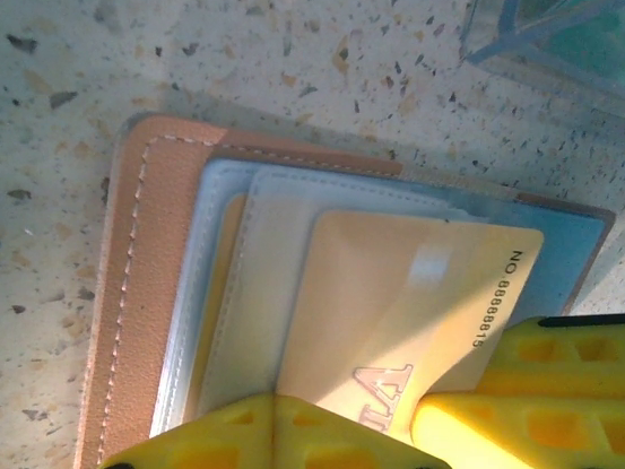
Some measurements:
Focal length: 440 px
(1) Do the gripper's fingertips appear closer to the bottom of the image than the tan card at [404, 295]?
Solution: Yes.
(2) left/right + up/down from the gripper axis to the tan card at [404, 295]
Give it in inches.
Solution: The gripper should go 1.1 in to the right and 0.9 in up.
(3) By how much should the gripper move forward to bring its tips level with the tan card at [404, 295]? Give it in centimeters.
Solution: Roughly 1.3 cm ahead of the tips.
